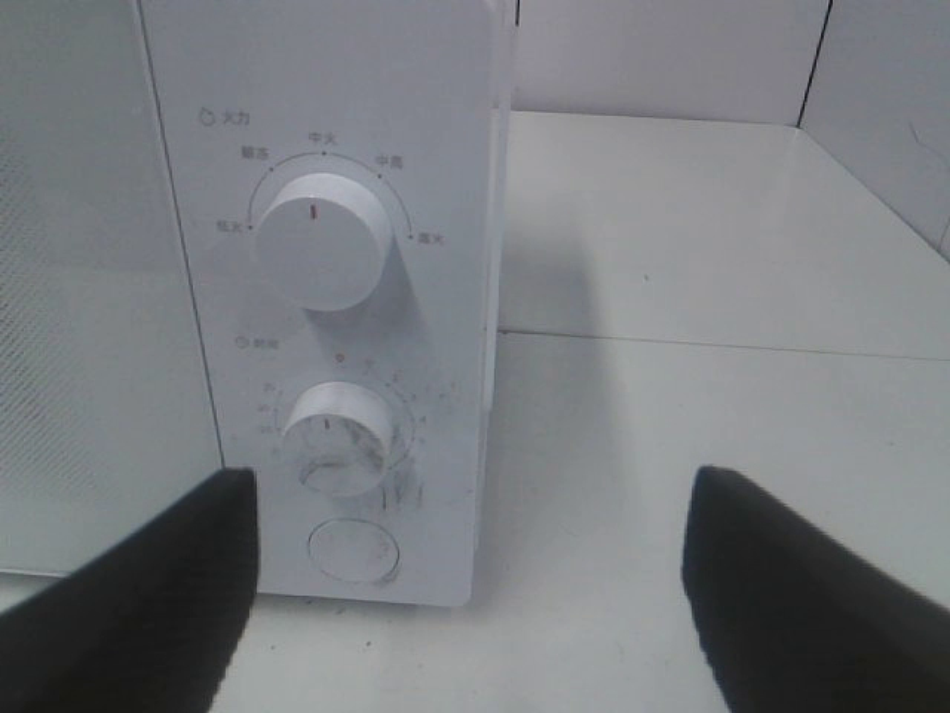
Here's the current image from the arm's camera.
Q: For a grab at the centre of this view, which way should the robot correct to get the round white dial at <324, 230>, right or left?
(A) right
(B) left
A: B
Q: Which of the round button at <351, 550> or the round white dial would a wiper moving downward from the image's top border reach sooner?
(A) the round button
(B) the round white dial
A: B
